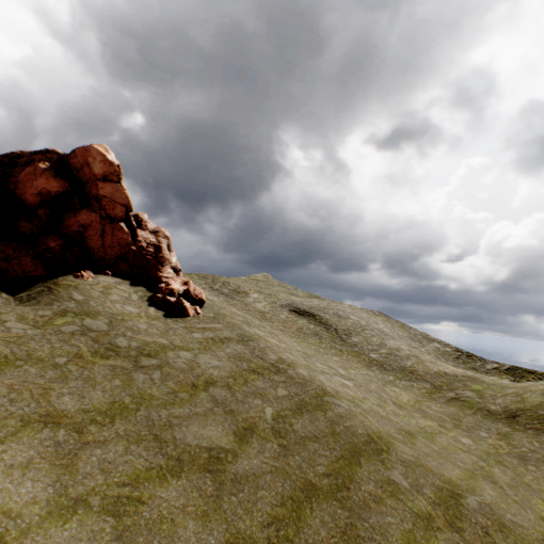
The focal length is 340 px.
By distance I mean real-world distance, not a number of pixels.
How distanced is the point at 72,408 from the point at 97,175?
1565cm

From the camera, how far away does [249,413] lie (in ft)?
45.8

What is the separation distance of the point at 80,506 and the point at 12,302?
39.5ft

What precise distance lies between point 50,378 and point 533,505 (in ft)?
69.0

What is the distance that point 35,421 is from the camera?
10.6 m

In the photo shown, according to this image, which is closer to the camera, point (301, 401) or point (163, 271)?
point (301, 401)

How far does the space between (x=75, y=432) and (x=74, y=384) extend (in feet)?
7.79

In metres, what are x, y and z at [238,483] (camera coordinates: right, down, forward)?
(-1.07, 6.91, 10.62)

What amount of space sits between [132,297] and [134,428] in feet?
36.1

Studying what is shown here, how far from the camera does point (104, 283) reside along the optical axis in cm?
2108

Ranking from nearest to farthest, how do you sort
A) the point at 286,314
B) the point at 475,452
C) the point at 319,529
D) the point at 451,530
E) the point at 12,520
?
1. the point at 12,520
2. the point at 319,529
3. the point at 451,530
4. the point at 475,452
5. the point at 286,314

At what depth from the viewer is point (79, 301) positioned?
18.3m

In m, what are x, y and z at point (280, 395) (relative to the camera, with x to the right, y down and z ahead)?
(0.41, 5.87, 15.65)

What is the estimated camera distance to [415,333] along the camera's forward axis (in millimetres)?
54970

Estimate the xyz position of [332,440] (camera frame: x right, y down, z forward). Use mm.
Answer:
(2506, 6981, 13427)

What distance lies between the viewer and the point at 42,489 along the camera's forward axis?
8696 millimetres

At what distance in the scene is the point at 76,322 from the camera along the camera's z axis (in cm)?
1629

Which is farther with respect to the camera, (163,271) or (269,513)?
(163,271)

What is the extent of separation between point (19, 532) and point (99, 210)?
18368 mm

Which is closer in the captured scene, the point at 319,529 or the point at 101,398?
the point at 319,529

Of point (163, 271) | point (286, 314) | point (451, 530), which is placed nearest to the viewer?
point (451, 530)

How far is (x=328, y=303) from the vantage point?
162 feet

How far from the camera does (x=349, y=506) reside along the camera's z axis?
1063cm
